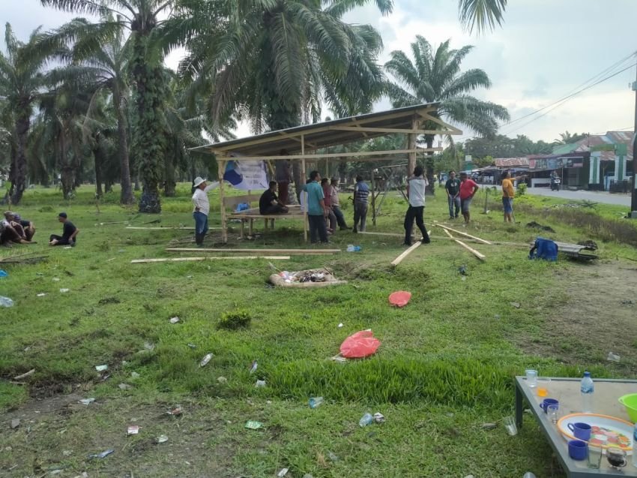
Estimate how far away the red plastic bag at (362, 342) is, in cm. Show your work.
Opposite edges: (340, 355), (377, 338)
Physical size ≈ 41.3 cm
Size in the image = sqrt((377 - 340)^2 + (355 - 338)^2) = 41 px
Focal length ≈ 480 px
Distance = focal length * physical size / size in the image = 480 * 41.3 / 41 = 483.5 cm
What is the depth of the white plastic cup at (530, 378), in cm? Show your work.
Opposite edges: (531, 369), (531, 387)
Physical size ≈ 12.2 cm
Size in the image = 387 - 369 = 18 px
Distance = focal length * physical size / size in the image = 480 * 12.2 / 18 = 325.3 cm
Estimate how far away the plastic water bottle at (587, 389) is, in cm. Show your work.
Opposite edges: (587, 371), (587, 412)
Physical size ≈ 25.4 cm
Size in the image = 412 - 371 = 41 px
Distance = focal length * physical size / size in the image = 480 * 25.4 / 41 = 297.4 cm
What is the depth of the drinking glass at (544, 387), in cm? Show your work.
Opposite edges: (543, 377), (542, 398)
Physical size ≈ 13.8 cm
Size in the image = sqrt((543 - 542)^2 + (398 - 377)^2) = 21 px
Distance = focal length * physical size / size in the image = 480 * 13.8 / 21 = 315.4 cm
